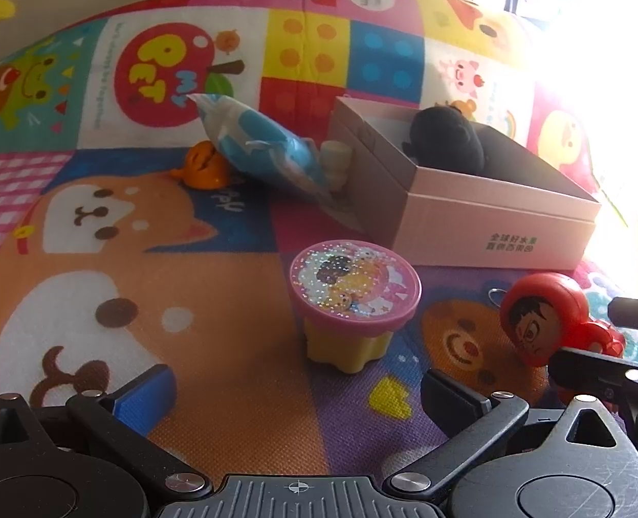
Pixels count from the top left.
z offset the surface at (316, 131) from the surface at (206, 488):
14.2 inches
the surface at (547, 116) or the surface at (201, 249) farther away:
The surface at (547, 116)
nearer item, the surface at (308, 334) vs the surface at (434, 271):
The surface at (308, 334)
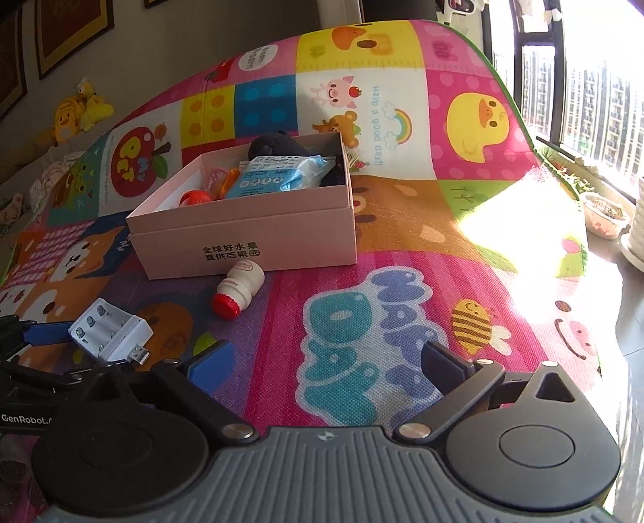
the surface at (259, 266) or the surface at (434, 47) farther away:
The surface at (434, 47)
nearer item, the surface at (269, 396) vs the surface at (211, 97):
The surface at (269, 396)
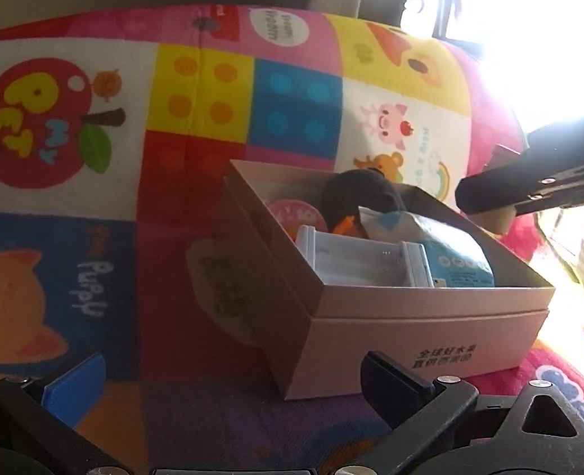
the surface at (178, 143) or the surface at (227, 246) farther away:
The surface at (178, 143)
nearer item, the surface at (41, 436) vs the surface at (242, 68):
The surface at (41, 436)
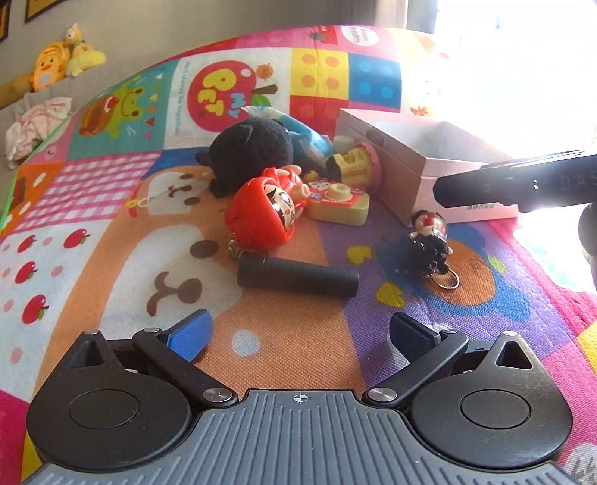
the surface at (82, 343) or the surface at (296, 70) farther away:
The surface at (296, 70)
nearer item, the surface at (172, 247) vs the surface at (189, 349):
The surface at (189, 349)
